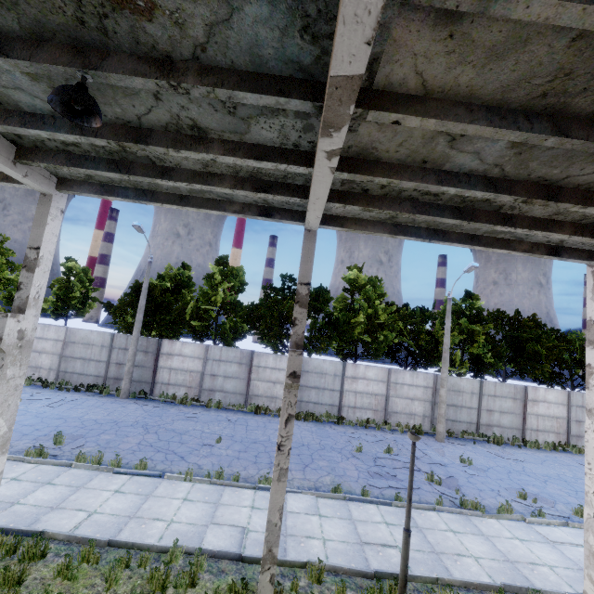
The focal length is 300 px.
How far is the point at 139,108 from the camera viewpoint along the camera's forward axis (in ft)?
14.4

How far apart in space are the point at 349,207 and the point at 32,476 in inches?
466

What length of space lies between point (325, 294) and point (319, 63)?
20.0 meters

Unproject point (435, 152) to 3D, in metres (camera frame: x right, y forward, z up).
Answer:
(2.11, 4.52, 2.19)

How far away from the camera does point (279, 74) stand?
3.58 meters

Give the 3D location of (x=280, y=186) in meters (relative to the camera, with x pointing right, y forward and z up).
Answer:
(-0.32, 5.79, 2.16)

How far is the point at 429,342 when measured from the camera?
23.4 meters

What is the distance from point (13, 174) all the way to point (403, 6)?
732 centimetres

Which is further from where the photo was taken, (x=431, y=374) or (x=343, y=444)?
(x=431, y=374)

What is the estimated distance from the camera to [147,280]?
61.8ft

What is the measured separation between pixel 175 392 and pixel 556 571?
60.0 feet

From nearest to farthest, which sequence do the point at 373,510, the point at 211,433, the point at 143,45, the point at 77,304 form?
the point at 143,45 → the point at 373,510 → the point at 211,433 → the point at 77,304

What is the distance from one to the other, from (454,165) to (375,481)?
11271 mm

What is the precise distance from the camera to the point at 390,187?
552 centimetres

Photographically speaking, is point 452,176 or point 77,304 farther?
point 77,304

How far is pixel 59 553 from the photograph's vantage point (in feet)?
20.6

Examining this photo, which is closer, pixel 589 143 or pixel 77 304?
pixel 589 143

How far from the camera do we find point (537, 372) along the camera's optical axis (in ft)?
75.9

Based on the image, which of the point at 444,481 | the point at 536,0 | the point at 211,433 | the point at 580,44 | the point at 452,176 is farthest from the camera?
the point at 211,433

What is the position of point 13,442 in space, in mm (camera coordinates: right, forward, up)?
(-10337, 10828, -5296)

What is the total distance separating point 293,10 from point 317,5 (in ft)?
0.79

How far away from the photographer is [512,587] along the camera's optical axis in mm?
6812

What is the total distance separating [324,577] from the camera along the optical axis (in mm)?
6332
